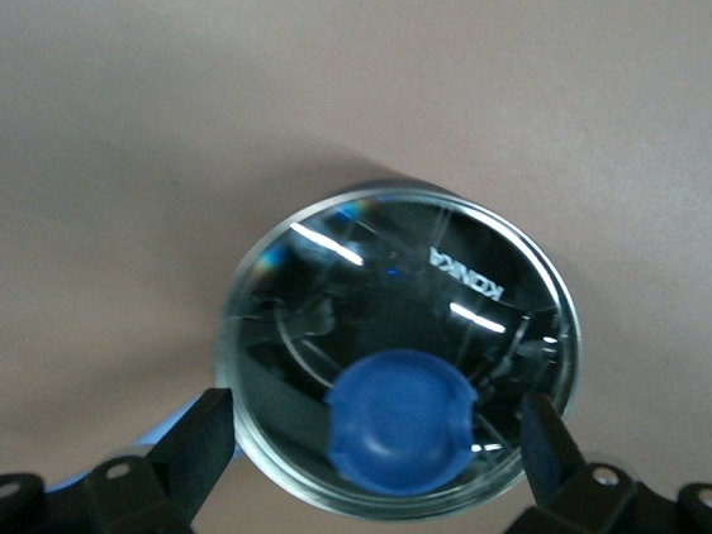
Please say distance from gripper finger tip until the lid at <381, 268>. 0.083 meters
